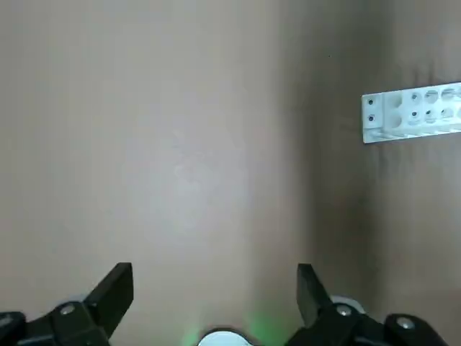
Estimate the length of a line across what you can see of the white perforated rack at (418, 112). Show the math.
Physical span ≈ 9.4 cm
Edges: (409, 90), (415, 137)
Span in the image = sqrt((415 - 409)^2 + (137 - 90)^2) = 47 px
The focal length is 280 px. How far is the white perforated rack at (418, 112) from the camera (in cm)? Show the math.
Depth = focal length * physical span / span in the image = 280 * 9.4 / 47 = 56.0 cm
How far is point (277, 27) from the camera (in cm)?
55.1
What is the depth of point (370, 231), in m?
0.639
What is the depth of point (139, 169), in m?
0.626
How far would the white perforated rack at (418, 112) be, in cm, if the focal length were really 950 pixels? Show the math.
Depth = focal length * physical span / span in the image = 950 * 9.4 / 47 = 190.0 cm
